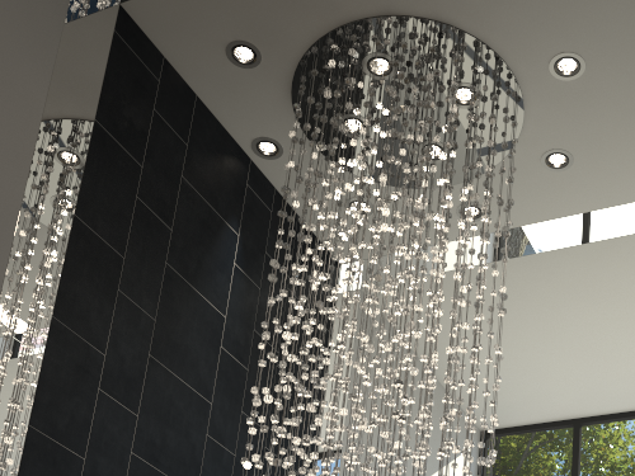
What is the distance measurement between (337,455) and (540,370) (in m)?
3.76

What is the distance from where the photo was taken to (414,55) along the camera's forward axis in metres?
6.35

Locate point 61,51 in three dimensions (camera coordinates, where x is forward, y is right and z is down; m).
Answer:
(5.89, -1.19, -0.82)

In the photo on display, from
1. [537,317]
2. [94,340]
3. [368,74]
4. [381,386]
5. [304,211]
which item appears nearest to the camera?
[381,386]

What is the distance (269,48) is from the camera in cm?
648

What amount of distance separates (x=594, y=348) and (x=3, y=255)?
4.76 metres

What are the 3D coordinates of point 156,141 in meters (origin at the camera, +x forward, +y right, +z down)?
(6.39, -0.84, -0.47)

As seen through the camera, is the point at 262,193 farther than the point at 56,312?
Yes

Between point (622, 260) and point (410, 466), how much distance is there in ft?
7.26

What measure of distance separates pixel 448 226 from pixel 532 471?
372 centimetres

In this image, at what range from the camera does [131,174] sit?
613 cm

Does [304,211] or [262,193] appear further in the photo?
[262,193]

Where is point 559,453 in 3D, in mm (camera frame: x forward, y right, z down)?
(9192, 2048, 1746)

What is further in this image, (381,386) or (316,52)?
(316,52)

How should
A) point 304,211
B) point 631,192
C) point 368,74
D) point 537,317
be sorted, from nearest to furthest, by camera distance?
point 304,211 → point 368,74 → point 631,192 → point 537,317

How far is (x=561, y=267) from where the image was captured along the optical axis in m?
7.62

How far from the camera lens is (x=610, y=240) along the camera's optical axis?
733cm

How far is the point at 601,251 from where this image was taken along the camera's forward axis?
7.43 m

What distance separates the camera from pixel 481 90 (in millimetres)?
6466

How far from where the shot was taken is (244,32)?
6.42 metres

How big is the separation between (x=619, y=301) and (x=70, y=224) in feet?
13.1

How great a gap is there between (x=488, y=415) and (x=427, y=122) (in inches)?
146

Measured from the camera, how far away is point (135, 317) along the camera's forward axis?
585 centimetres
